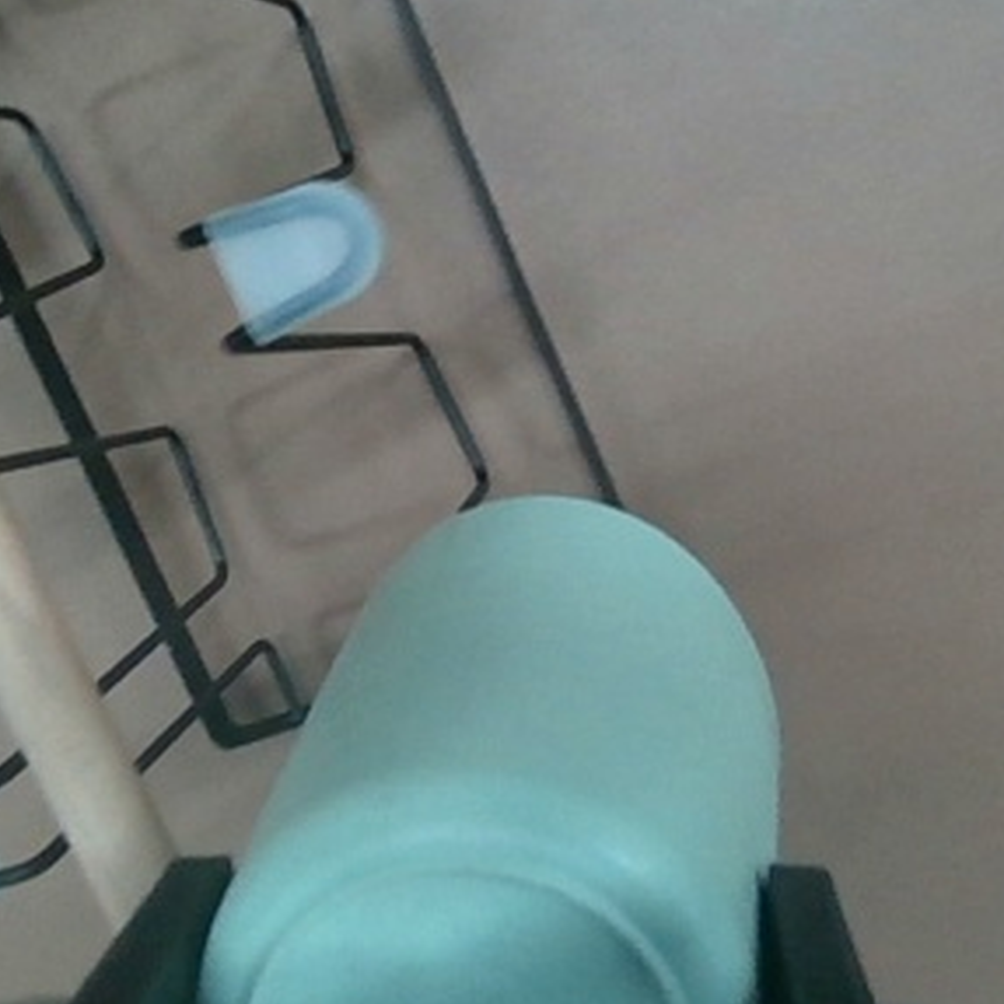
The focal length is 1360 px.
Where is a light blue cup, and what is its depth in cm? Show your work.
Location: (484, 974)
Endpoints: (242, 865), (755, 906)
Span in pixels = √((755 - 242)² + (906 - 865)²) = 515 px
Physical span ≈ 5.0 cm
Depth = focal length × physical span / span in pixels = 1360 × 5.0 / 515 = 13.2 cm
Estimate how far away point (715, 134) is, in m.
0.345
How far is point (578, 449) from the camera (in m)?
0.364
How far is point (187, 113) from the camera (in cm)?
35.5
